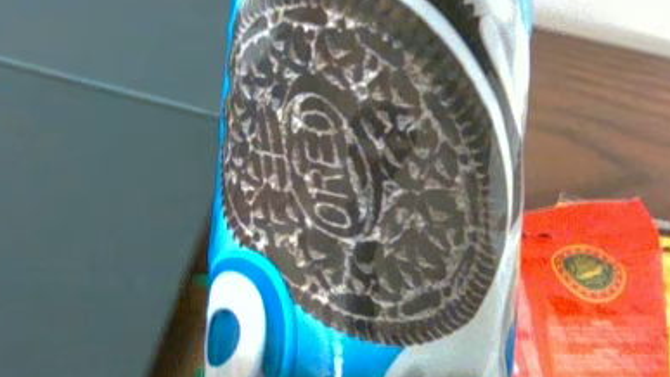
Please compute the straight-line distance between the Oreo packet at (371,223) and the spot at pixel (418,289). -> 1.0 cm
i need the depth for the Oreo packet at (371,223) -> 6.7 cm
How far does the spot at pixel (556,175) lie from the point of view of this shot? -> 26.8 cm
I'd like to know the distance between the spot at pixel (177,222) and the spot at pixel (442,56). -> 20.1 cm
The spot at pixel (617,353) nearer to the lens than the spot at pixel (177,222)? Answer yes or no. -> Yes
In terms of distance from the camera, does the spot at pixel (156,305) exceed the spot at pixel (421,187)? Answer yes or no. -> Yes
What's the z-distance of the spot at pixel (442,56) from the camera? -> 7.1 cm
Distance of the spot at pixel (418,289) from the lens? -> 6.6 cm
